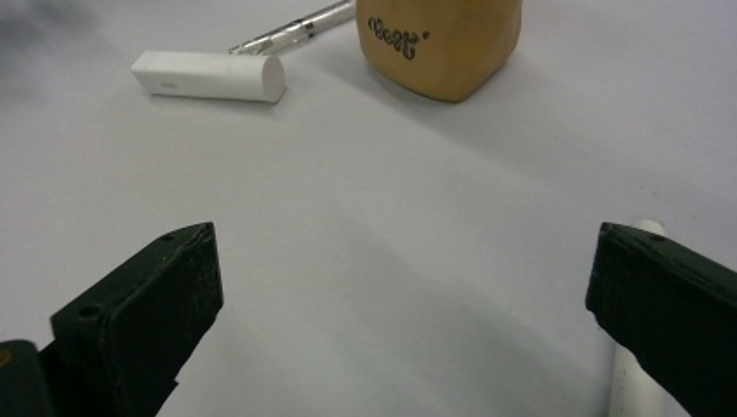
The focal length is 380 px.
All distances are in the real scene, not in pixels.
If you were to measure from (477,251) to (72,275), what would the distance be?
17.7 centimetres

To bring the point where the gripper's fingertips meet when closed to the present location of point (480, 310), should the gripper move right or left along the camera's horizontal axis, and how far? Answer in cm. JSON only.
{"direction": "right", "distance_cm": 3.2}

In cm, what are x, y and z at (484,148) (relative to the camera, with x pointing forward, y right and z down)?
(17.8, 5.5, -2.8)

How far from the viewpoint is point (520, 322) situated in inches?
5.24

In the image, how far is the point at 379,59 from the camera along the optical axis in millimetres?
197

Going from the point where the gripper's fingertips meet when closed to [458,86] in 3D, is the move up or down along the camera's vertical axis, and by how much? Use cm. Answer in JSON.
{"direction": "up", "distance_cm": 6.6}

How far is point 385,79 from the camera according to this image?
0.699 feet

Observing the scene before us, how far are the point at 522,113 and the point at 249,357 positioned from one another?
16.4 cm

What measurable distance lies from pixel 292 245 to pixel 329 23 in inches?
6.24

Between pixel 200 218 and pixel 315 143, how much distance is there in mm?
66

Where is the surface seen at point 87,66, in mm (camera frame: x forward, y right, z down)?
(261, -195, -98)

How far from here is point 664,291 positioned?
67 mm

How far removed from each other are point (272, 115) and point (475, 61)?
0.11 meters

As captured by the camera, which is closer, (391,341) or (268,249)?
(391,341)

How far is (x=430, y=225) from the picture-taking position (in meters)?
0.16

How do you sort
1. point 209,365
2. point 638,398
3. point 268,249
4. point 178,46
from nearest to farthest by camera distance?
point 638,398
point 209,365
point 268,249
point 178,46

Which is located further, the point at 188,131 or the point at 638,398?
the point at 188,131

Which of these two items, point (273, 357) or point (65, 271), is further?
point (65, 271)

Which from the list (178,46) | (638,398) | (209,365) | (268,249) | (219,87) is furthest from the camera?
(178,46)

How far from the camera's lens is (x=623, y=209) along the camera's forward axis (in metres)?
0.15

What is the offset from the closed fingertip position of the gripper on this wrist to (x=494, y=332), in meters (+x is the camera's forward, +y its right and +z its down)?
(0.020, 0.036, 0.037)

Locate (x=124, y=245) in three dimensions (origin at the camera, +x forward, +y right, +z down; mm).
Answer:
(173, -112, 17)

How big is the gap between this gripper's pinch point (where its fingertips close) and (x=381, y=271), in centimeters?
4.2

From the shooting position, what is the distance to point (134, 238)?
0.17 meters

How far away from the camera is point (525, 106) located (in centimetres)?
18.8

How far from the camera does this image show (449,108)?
19.4cm

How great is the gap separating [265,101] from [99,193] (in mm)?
98
